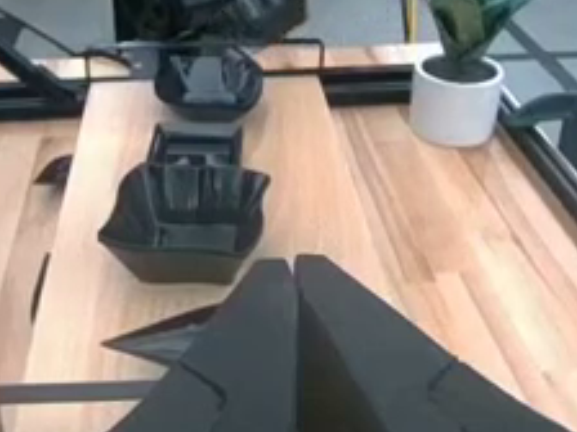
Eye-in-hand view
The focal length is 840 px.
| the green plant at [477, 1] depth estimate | 832 millimetres. |
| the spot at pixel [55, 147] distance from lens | 898 millimetres. |
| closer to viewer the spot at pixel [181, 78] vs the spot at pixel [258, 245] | The spot at pixel [258, 245]. |
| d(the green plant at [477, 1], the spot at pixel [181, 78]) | 343 millimetres. |
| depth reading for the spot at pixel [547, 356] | 657 millimetres. |
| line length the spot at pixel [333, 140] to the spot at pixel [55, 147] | 400 millimetres. |
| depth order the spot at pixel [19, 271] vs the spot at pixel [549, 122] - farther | The spot at pixel [549, 122]. |
